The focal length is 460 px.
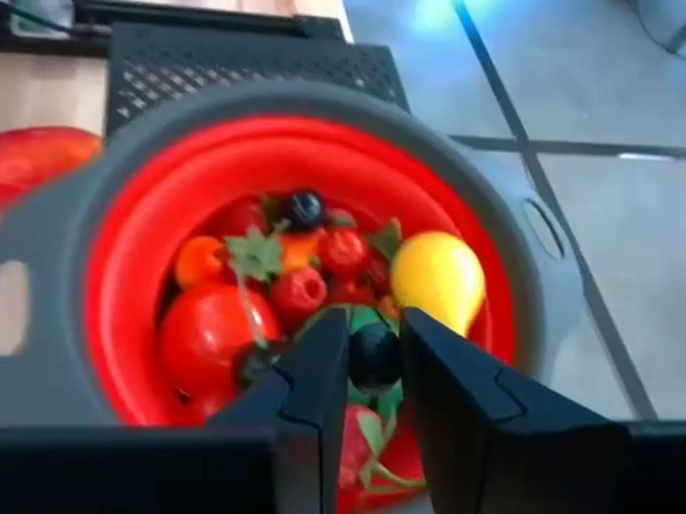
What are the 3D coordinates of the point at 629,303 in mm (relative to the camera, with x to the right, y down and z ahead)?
(984, 160, 1597)

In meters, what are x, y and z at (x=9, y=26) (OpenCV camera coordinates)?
(-0.325, -0.225, 0.443)

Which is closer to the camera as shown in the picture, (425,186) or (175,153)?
(175,153)

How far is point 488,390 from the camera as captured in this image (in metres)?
0.07

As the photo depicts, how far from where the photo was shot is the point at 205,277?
0.707 ft

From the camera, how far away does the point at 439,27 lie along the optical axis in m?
2.10

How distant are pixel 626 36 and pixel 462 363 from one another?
308.4 centimetres

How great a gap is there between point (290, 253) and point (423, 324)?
0.444 feet

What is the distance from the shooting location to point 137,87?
30.1cm

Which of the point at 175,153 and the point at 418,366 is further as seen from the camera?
the point at 175,153

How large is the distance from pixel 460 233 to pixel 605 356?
58.55 inches

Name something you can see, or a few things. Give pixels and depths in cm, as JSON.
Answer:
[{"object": "small dark round fruit", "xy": [373, 361], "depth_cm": 10.1}]

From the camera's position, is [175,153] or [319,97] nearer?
[175,153]

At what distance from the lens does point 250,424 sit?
58 millimetres

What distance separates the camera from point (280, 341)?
0.626 ft

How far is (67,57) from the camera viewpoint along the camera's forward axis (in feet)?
1.53

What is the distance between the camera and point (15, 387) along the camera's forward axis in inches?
5.37

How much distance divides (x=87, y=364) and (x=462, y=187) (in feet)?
0.59
